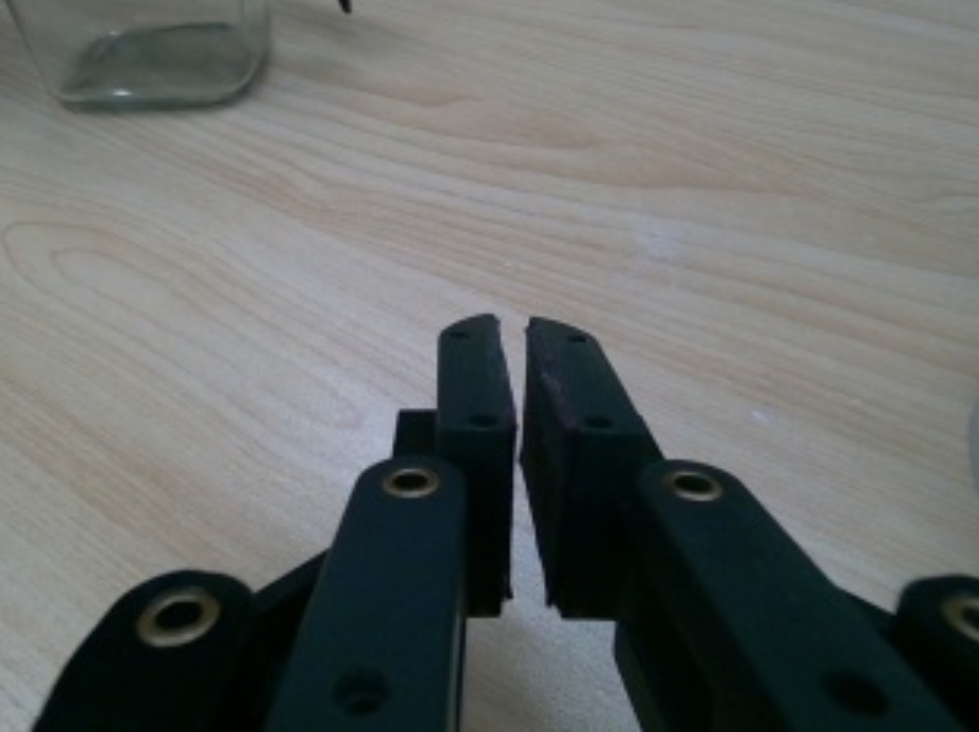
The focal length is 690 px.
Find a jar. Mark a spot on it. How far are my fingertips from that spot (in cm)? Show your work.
Where the fingertips would meet: pixel (509, 391), depth: about 11.2 cm
Jar: pixel (137, 58), depth: about 25.6 cm
Ahead = object depth - fingertip depth = 25.6 - 11.2 = 14.4 cm
Right of the fingertips: about -12.7 cm
Down from the fingertips: about -11.6 cm
Straight-line distance = sqrt(ahead^2 + right^2 + down^2) = sqrt(14.4^2 + (-12.7)^2 + (-11.6)^2) = 22.4 cm
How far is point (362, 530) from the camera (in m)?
0.064
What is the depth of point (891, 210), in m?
0.197
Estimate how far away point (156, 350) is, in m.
0.162
